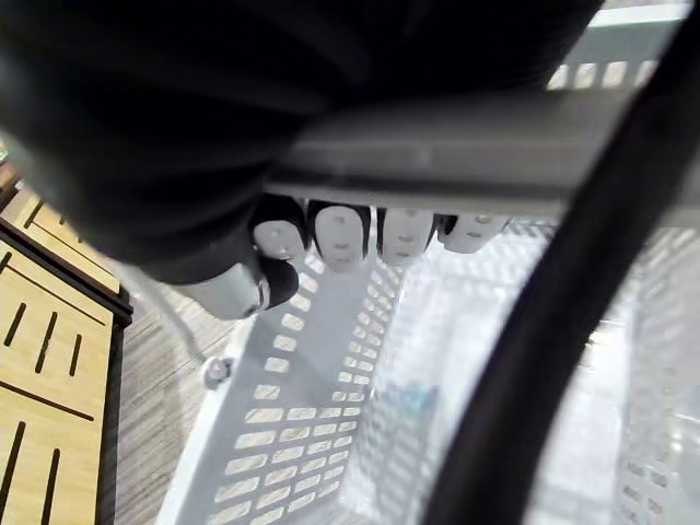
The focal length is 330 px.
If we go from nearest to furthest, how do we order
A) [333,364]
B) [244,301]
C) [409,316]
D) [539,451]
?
1. [539,451]
2. [244,301]
3. [333,364]
4. [409,316]

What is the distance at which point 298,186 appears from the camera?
0.220 feet

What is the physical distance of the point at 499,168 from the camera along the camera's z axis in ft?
0.174

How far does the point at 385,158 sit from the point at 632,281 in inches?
11.74

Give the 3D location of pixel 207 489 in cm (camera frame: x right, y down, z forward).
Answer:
(-6.5, 10.3, 15.9)

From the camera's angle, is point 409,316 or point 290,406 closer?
point 290,406

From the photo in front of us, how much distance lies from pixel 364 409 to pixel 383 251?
0.814 feet

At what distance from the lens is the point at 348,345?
0.268 metres

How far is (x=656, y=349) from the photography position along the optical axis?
22.7cm

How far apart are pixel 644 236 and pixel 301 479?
250 millimetres

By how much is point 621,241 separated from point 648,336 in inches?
10.64

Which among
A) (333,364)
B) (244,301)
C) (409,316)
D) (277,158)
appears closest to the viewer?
(277,158)

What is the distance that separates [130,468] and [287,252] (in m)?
1.132

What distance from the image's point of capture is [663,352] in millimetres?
222

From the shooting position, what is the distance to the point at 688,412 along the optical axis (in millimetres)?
200

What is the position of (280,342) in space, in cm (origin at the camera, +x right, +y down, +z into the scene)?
(-3.6, 4.0, 19.6)

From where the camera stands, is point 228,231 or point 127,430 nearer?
point 228,231

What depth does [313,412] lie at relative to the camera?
23.7cm

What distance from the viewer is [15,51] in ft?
0.124

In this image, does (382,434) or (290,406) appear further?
(382,434)

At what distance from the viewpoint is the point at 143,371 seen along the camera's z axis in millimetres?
1144

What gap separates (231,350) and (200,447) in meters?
0.046

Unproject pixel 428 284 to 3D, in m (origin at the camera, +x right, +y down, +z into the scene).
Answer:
(0.091, 0.010, 0.347)
